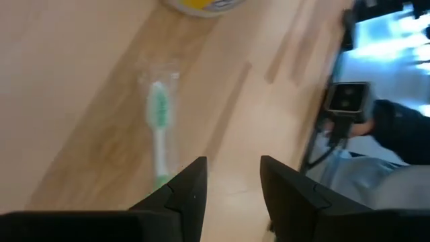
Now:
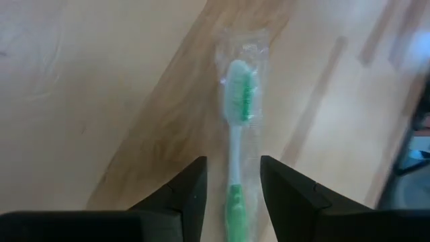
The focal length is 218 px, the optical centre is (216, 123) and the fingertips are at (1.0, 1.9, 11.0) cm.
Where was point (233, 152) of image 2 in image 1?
[158, 149]
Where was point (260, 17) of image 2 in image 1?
[175, 50]
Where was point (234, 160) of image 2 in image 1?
[158, 155]
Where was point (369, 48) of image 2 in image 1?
[273, 69]
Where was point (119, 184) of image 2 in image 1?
[61, 178]
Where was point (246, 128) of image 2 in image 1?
[166, 132]
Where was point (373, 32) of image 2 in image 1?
[275, 58]
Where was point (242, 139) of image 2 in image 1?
[165, 140]
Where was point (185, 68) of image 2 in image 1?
[115, 89]
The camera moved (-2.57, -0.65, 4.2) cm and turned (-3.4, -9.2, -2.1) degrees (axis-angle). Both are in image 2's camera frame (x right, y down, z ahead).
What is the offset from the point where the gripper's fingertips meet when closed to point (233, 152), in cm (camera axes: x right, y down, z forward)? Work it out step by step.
Same point in image 1: (158, 149)
Lens distortion: small
Corrected for the turn = (158, 149) rotated by (3.4, 9.2, 2.1) degrees = (194, 134)
Parallax in x = 194 - 233 = -39 px
Pixels from centre = 194 - 216 = -22 px
Depth = (focal length * move right - pixels from centre * move ahead) / parallax = (218 * (-2.57) - (-22) * 4.2) / (-39) = (-560.26 - (-92.4)) / (-39) = -467.86 / (-39) = 12.0 cm
Right of the camera = (x - centre x) * depth / focal length = (233 - 216) * 12.0 / 218 = 0.9 cm
Down from the camera = (y - centre y) * depth / focal length = (152 - 123) * 12.0 / 218 = 1.6 cm
From the fingertips = (right, down, depth) - fingertips = (0.9, 1.6, 12.0) - (1.0, 1.9, 11.0) = (-0.1, -0.3, 1.0) cm
Between the fingers? maybe
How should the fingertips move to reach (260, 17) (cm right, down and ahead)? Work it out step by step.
Same point in image 1: (175, 50)
Lens distortion: small
Corrected for the turn = (175, 50) rotated by (3.4, 9.2, 2.1) degrees = (213, 36)
Parallax in x = 213 - 260 = -47 px
Pixels from centre = 213 - 216 = -3 px
Depth = (focal length * move right - pixels from centre * move ahead) / parallax = (218 * (-2.57) - (-3) * 4.2) / (-47) = (-560.26 - (-12.6)) / (-47) = -547.66 / (-47) = 11.7 cm
Right of the camera = (x - centre x) * depth / focal length = (260 - 216) * 11.7 / 218 = 2.4 cm
Down from the camera = (y - centre y) * depth / focal length = (17 - 123) * 11.7 / 218 = -5.7 cm
From the fingertips = (right, down, depth) - fingertips = (2.4, -5.7, 11.7) - (1.0, 1.9, 11.0) = (1.4, -7.6, 0.7) cm
Between the fingers? no
